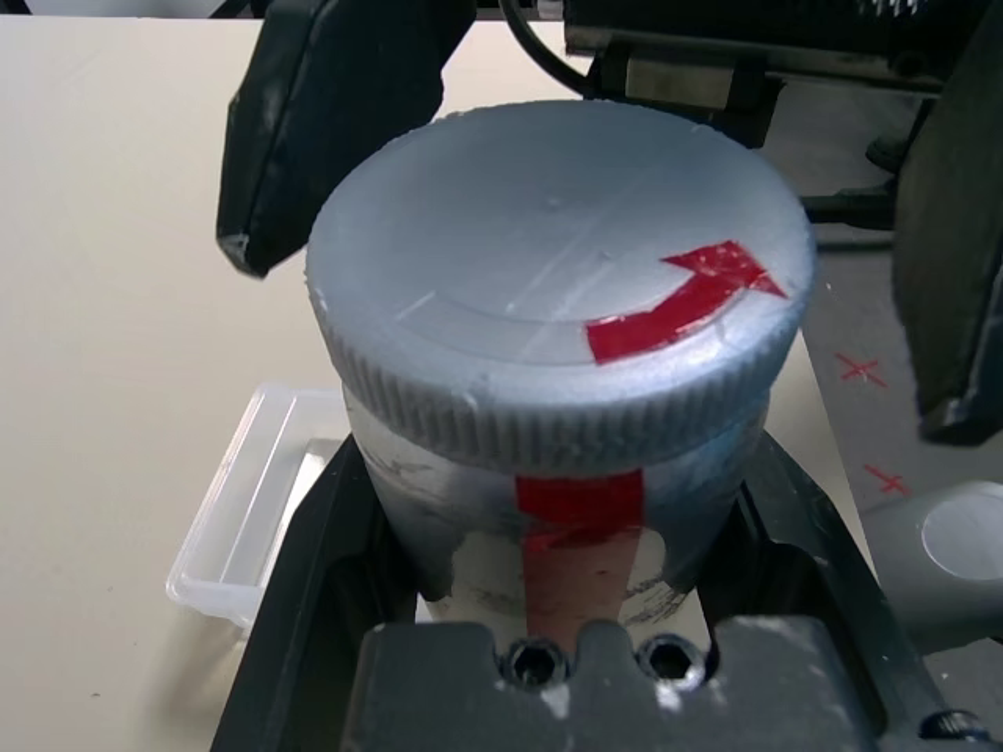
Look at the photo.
depth from camera for the round grey cap
(Unit: centimetres)
6.4 centimeters.
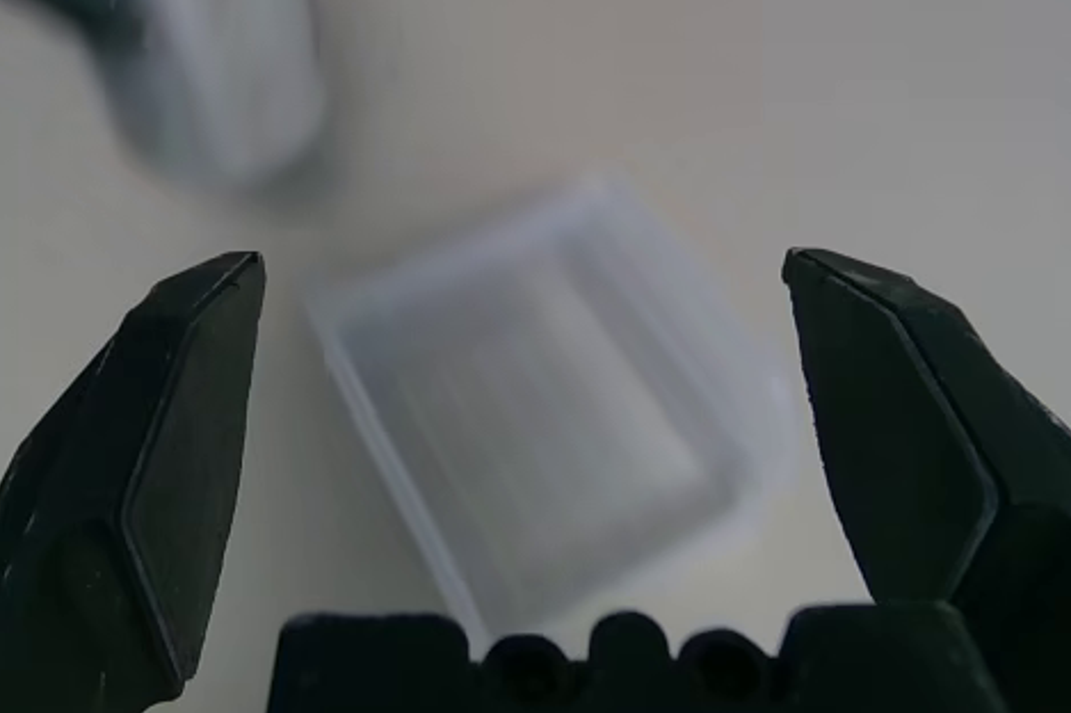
depth from camera for the box
(Unit: centimetres)
27.2 centimeters.
